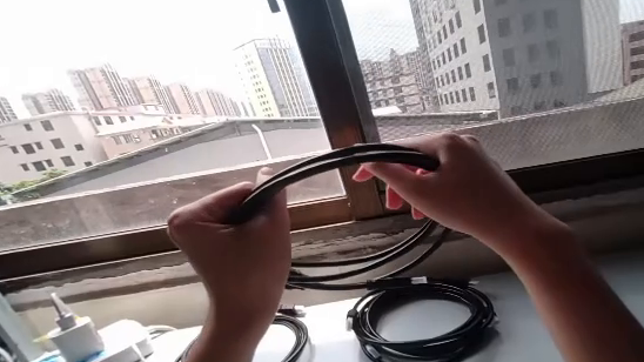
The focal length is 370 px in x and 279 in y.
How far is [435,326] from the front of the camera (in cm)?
41.6

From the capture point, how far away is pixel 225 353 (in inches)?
7.42

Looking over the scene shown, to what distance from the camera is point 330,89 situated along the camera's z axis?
1.614 feet

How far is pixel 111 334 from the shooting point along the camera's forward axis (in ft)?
1.717

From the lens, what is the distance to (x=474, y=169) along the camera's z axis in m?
0.196

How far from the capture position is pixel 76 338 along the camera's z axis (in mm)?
461

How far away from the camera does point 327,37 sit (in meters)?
0.480

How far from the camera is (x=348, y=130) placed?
501 millimetres
